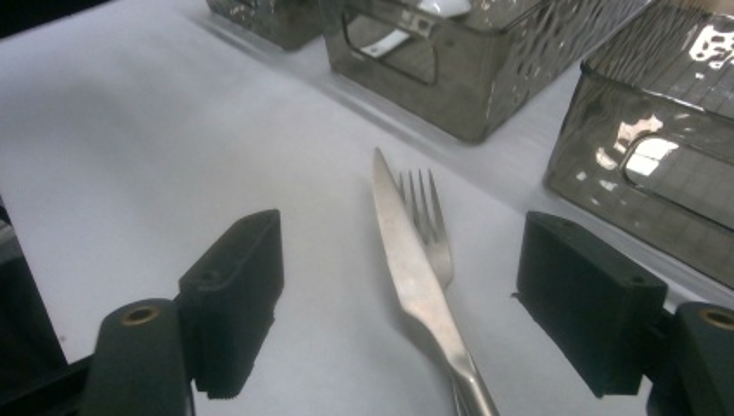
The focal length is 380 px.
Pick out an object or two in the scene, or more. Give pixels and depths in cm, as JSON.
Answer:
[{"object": "fork", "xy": [428, 215], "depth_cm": 21.5}, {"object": "steel knife", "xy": [412, 267], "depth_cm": 17.6}]

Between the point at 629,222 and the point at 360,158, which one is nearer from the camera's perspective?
the point at 629,222

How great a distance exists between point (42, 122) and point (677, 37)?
1.647 ft

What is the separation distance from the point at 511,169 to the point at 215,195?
0.19m

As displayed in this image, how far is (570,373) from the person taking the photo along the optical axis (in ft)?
0.52

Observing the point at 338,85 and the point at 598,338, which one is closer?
the point at 598,338

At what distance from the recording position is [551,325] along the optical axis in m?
0.09

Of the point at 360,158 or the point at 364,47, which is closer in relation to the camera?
the point at 360,158

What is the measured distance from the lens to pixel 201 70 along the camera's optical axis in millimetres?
337

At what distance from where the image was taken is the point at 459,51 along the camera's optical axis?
0.663ft

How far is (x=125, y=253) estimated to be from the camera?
0.716ft

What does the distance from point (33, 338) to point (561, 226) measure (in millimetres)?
249

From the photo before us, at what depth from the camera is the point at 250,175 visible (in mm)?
249

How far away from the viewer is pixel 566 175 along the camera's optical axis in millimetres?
200

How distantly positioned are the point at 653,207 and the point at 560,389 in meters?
0.10

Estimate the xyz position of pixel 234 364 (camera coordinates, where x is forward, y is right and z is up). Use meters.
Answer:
(0.069, -0.024, -0.029)

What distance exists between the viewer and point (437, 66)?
22.2 centimetres

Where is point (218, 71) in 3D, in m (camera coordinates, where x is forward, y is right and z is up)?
(0.331, -0.130, 0.120)
